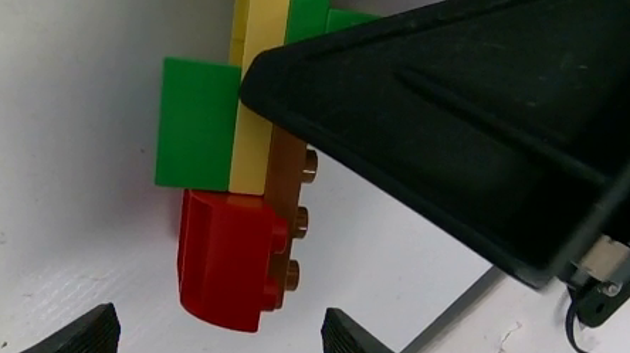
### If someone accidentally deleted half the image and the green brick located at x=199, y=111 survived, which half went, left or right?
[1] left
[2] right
2

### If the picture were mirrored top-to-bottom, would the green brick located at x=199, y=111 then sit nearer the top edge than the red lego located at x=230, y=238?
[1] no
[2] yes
1

